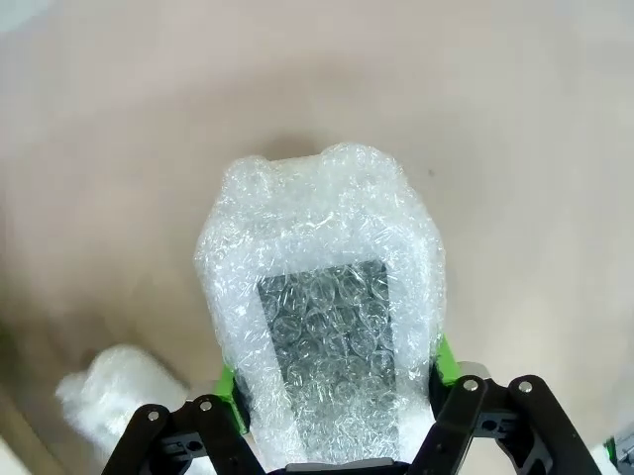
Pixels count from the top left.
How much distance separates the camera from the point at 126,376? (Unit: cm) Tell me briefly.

It's 21.1cm away.

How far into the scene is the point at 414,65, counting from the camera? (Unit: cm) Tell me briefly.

Estimated at 23.0cm.

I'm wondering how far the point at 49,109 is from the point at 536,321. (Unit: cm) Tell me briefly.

My estimate is 46.7cm.

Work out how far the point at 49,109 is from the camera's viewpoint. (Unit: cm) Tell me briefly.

The point at 49,109 sits about 19.2cm away.

